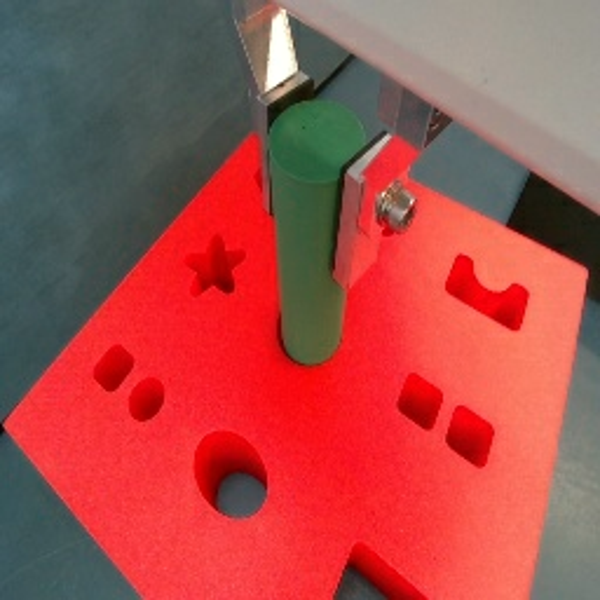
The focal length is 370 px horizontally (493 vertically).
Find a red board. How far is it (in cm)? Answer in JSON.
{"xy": [420, 458], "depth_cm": 16.6}
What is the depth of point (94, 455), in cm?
17.1
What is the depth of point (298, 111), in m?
0.13
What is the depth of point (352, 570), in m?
0.18
